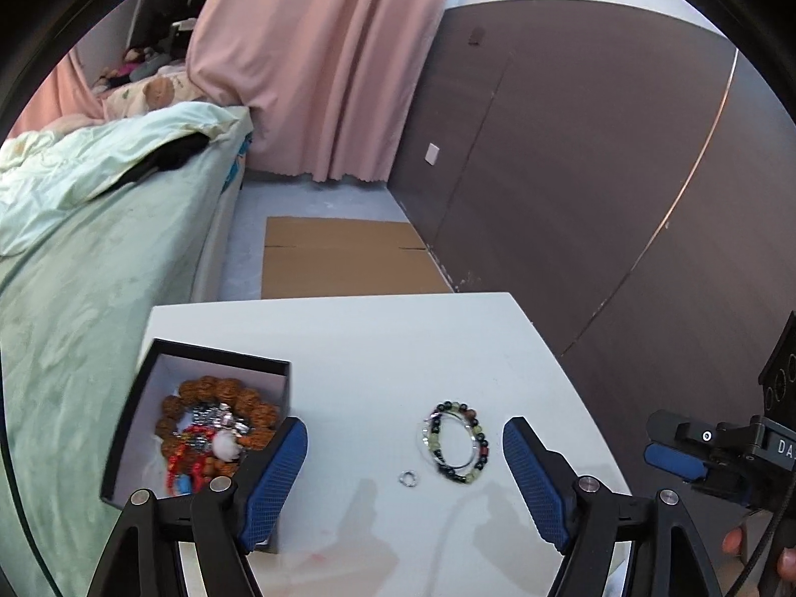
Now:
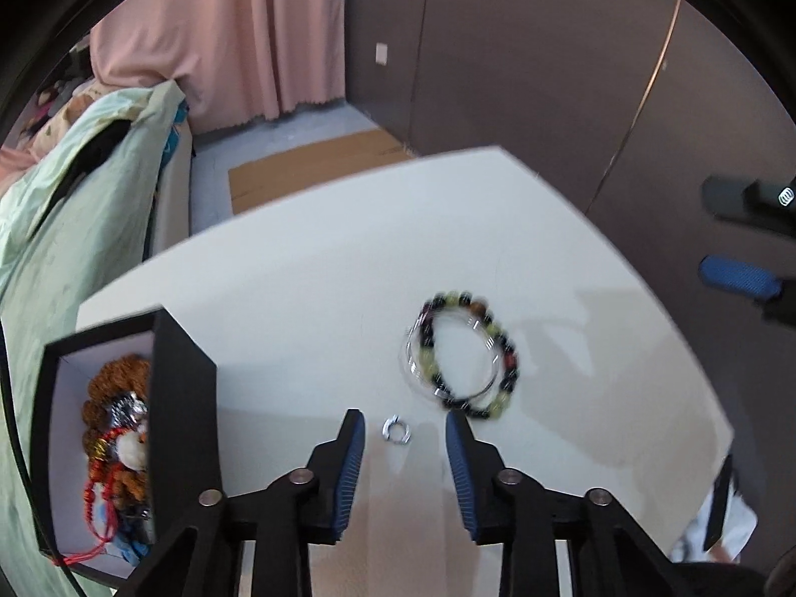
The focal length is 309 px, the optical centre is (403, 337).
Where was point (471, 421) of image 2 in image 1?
[453, 481]
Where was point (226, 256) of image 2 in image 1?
[303, 328]
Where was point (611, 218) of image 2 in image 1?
[589, 354]
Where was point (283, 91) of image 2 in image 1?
[336, 158]
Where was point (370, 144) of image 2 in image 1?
[399, 237]
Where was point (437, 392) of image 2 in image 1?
[436, 460]
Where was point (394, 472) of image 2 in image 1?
[402, 502]
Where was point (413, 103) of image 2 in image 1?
[446, 210]
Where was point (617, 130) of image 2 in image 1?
[612, 279]
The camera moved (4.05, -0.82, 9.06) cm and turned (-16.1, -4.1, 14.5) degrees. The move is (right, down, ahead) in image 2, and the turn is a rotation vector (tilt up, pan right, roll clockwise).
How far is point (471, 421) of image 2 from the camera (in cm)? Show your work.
In image 1: (453, 481)
Lens distortion: too large to triangulate
Depth by eye ≈ 14.5 cm
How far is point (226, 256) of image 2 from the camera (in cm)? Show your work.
In image 1: (303, 328)
Lens distortion: too large to triangulate
Depth by eye ≈ 18.4 cm
